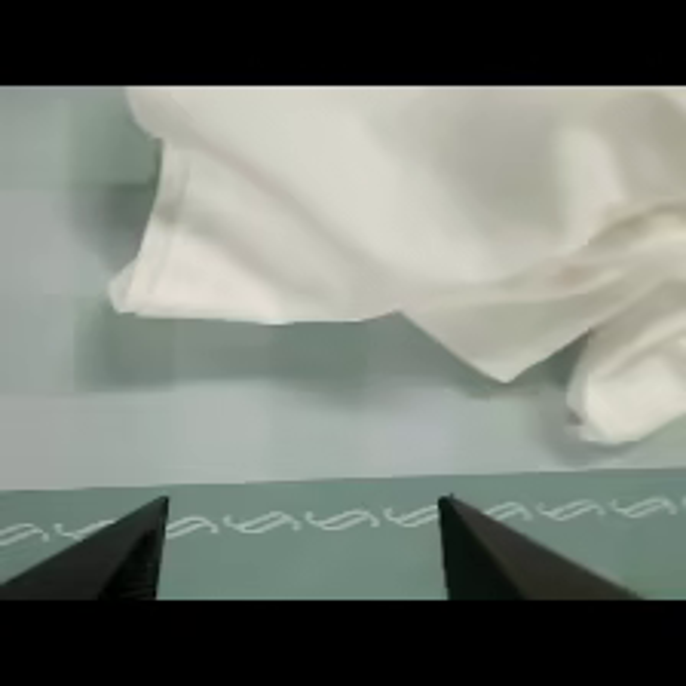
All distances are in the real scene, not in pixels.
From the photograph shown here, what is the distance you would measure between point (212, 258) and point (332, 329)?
59 millimetres

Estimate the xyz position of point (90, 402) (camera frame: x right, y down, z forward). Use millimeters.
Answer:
(-88, 9, 298)

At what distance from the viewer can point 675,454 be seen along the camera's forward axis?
337mm

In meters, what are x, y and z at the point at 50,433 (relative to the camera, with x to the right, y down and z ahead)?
(-0.105, 0.022, 0.298)

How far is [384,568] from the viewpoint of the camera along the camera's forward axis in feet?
1.087

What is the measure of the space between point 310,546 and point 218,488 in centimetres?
5.1

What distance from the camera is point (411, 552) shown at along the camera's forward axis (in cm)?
33.2

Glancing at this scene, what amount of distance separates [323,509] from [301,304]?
9.5 centimetres

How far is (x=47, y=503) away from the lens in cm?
30.5

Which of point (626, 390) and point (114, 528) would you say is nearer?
point (114, 528)

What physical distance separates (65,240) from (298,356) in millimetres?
107

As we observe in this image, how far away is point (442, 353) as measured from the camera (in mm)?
313

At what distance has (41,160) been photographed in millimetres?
278

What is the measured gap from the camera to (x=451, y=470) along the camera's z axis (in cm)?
32.6

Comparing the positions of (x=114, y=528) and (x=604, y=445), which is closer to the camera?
(x=114, y=528)

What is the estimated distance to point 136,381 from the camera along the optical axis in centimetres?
29.9

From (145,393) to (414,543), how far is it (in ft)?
0.470

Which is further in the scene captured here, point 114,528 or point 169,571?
point 169,571

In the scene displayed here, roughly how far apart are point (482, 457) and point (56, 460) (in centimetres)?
19.1

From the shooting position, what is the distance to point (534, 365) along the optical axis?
0.318 metres

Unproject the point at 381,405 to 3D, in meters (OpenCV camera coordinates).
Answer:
(0.037, 0.011, 0.315)
